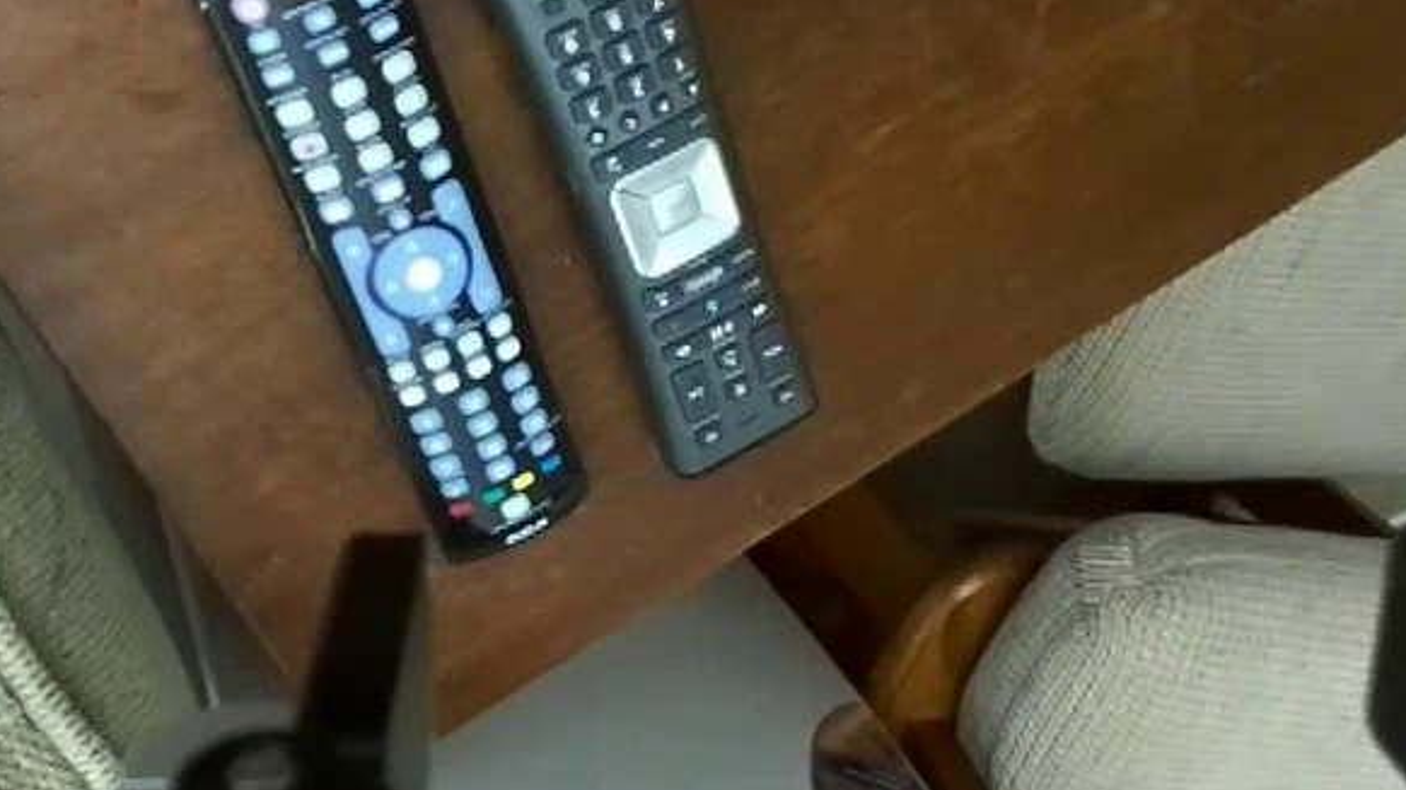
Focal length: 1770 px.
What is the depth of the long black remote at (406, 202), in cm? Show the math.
Physical size ≈ 4.5 cm
Edges: (308, 244), (470, 175)
Size in the image = √((470 - 308)² + (244 - 175)²) = 176 px
Depth = focal length · physical size / size in the image = 1770 · 4.5 / 176 = 45.3 cm
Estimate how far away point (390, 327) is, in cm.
46.9
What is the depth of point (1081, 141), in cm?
56.4
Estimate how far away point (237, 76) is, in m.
0.427
